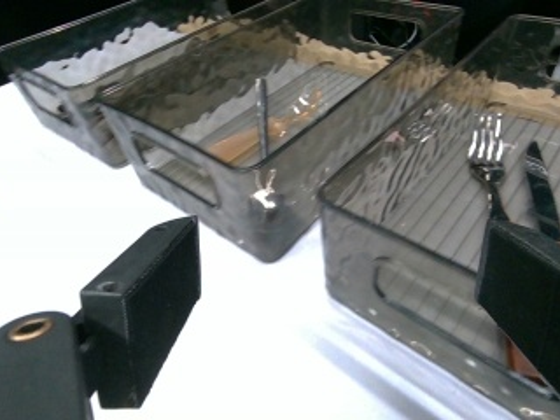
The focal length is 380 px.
Depth estimate for the fork at x=483, y=153, please. Answer: About 11in
Checking: how far is the spot at x=191, y=46 from the spot at x=28, y=242? Answer: About 8in
Is the spot at x=557, y=314 set back farther from the camera than the knife at x=543, y=188? Answer: No
Distance, the fork at x=483, y=153 to the spot at x=524, y=77? Answer: About 3in
How far is the spot at x=196, y=137 from me, looking through this camera? Answer: About 14in
